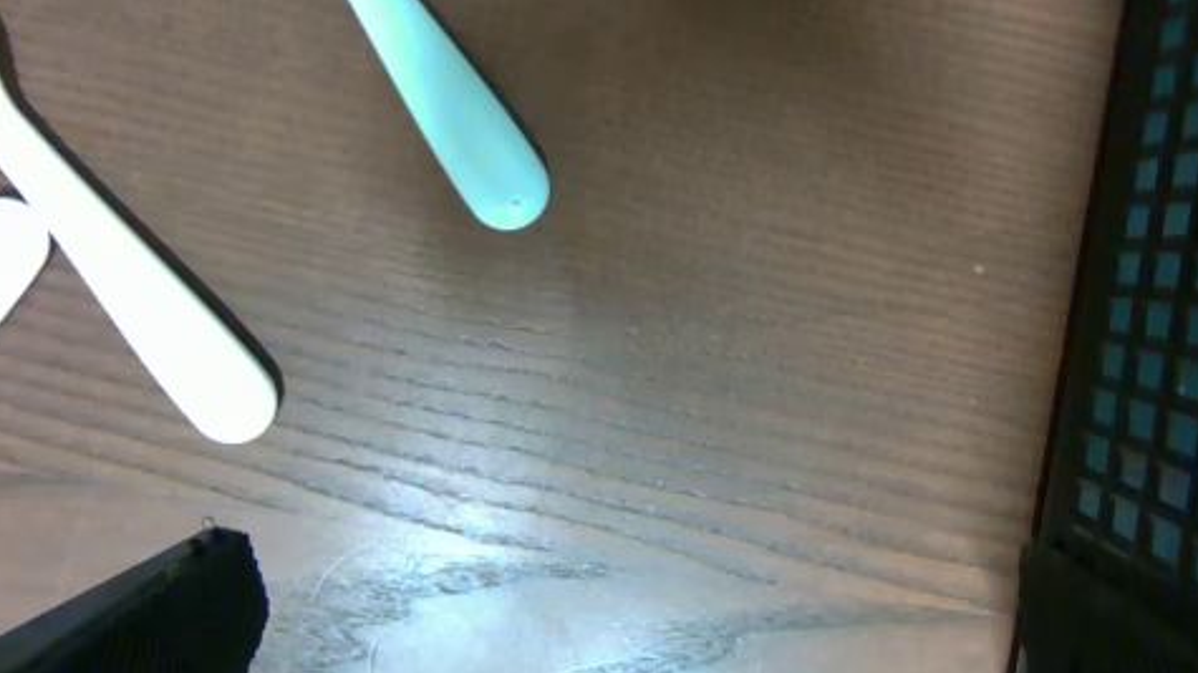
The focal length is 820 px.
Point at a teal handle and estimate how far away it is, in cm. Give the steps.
Location: (482, 147)
Edge pixels: (389, 75), (447, 35)
Apparent size = √((447 − 389)² + (75 − 35)²) = 70 px
Real size ≈ 1.8 cm
Depth = focal length × real size ÷ apparent size = 820 × 1.8 ÷ 70 = 21.1 cm
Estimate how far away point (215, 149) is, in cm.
21.4
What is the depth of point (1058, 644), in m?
0.086
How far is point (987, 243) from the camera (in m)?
0.233
